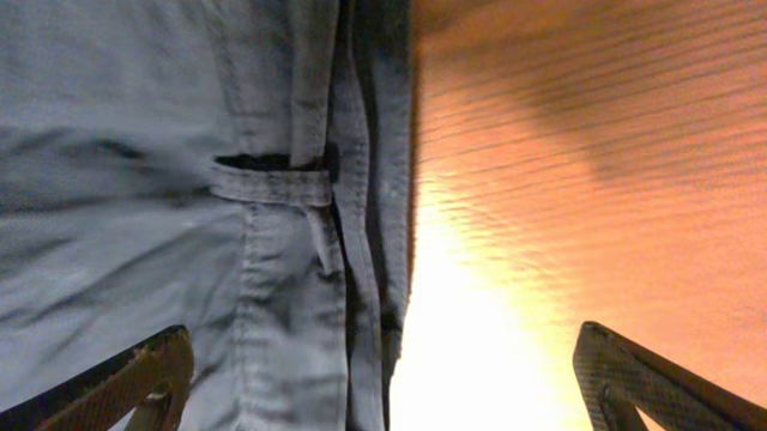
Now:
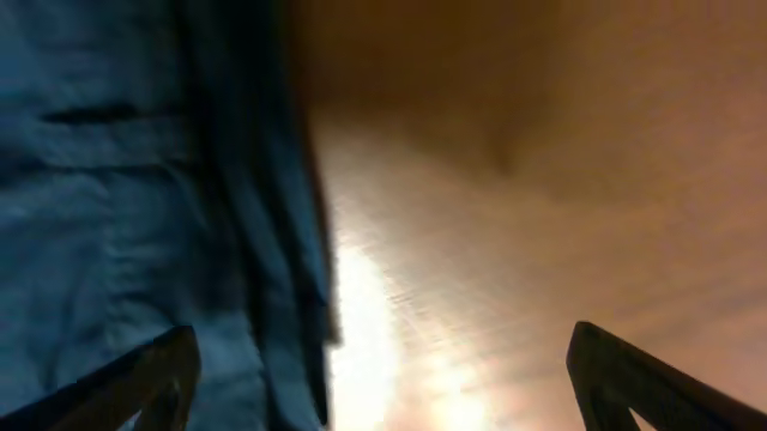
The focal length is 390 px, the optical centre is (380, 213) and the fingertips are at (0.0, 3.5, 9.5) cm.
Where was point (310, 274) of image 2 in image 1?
[393, 304]
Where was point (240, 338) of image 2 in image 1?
[335, 348]
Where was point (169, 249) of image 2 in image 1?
[290, 267]
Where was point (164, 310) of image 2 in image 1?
[277, 318]
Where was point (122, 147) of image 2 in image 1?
[274, 190]
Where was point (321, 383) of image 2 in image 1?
[387, 393]
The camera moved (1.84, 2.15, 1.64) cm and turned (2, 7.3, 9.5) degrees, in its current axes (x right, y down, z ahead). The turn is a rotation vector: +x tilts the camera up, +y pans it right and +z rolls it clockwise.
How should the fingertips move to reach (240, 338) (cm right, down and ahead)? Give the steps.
In image 1: (335, 348)
Lens distortion: small
With the camera's turn undone = (335, 348) rotated by (-2, -7.3, -9.5) degrees = (308, 376)
Parallax in x = 308 - 240 = 68 px
Pixels from centre = 308 - 380 = -72 px
Depth = (focal length · move right - pixels from centre · move ahead) / parallax = (390 · 1.84 - (-72) · 1.64) / 68 = (717.6 - (-118.08)) / 68 = 835.68 / 68 = 12.3 cm
Right of the camera = (x - centre x) · depth / focal length = (240 - 380) · 12.3 / 390 = -4.4 cm
Down from the camera = (y - centre y) · depth / focal length = (338 - 213) · 12.3 / 390 = 3.9 cm
Offset = (right, down, depth) - fingertips = (-4.4, 3.9, 12.3) - (0.0, 3.5, 9.5) = (-4.4, 0.4, 2.8) cm
Between the fingers? no
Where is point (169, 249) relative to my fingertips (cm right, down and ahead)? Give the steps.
In image 1: (290, 267)
Lens distortion: small
With the camera's turn undone = (290, 267) rotated by (-2, -7.3, -9.5) degrees = (247, 302)
Parallax in x = 247 - 169 = 78 px
Pixels from centre = 247 - 380 = -133 px
Depth = (focal length · move right - pixels from centre · move ahead) / parallax = (390 · 1.84 - (-133) · 1.64) / 78 = (717.6 - (-218.12)) / 78 = 935.72 / 78 = 12.0 cm
Right of the camera = (x - centre x) · depth / focal length = (169 - 380) · 12.0 / 390 = -6.5 cm
Down from the camera = (y - centre y) · depth / focal length = (249 - 213) · 12.0 / 390 = 1.1 cm
Offset = (right, down, depth) - fingertips = (-6.5, 1.1, 12.0) - (0.0, 3.5, 9.5) = (-6.5, -2.4, 2.5) cm
Between the fingers? no
